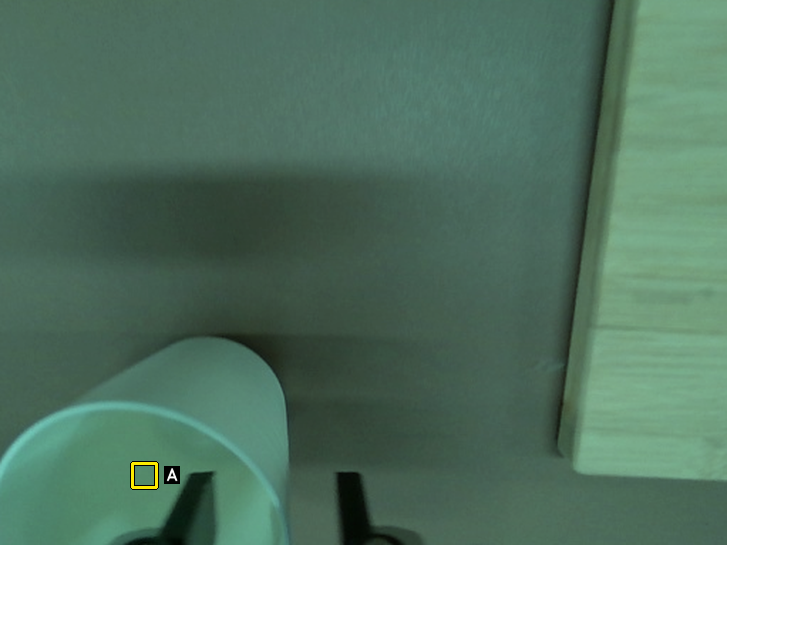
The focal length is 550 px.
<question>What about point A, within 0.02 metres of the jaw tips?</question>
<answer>no</answer>
